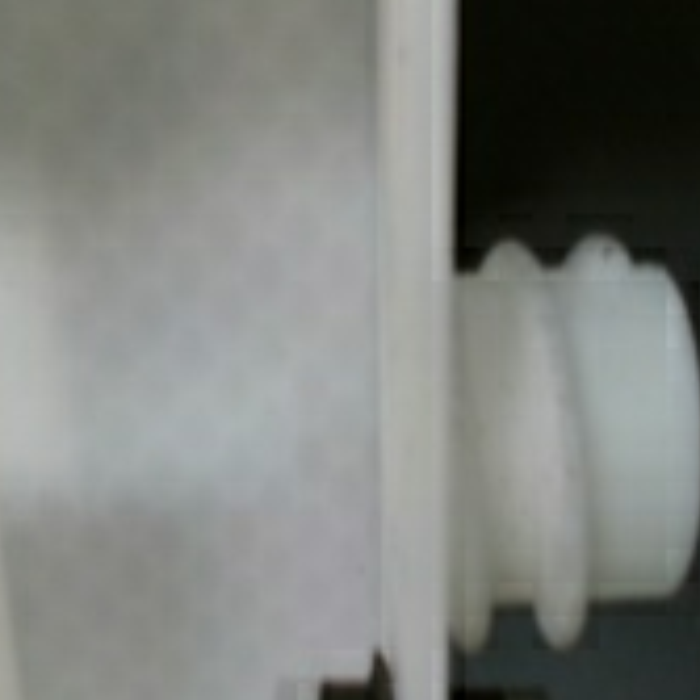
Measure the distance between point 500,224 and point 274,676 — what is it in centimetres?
5.5

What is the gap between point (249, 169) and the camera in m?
0.093

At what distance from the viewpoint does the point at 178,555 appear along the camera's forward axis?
10.4cm

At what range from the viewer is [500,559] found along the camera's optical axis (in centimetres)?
6.7

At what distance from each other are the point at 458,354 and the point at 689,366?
0.023 m

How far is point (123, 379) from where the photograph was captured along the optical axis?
9.9 centimetres

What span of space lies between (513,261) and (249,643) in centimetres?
6.1

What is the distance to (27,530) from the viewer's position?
103 millimetres

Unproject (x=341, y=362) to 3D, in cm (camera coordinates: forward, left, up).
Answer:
(9.9, 0.1, -0.1)

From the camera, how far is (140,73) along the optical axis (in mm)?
91

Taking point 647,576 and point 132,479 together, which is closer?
point 647,576

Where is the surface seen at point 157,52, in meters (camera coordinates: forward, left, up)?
(0.090, 0.026, 0.022)

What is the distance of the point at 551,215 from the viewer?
0.096 meters

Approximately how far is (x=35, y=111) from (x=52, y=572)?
0.131ft

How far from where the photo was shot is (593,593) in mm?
68

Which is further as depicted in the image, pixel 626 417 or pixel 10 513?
pixel 10 513

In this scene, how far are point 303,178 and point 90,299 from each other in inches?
1.27

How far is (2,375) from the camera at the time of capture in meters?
0.098

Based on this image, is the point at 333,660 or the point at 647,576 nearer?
the point at 647,576

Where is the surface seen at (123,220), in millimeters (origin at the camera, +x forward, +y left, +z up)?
(94, 32, 10)
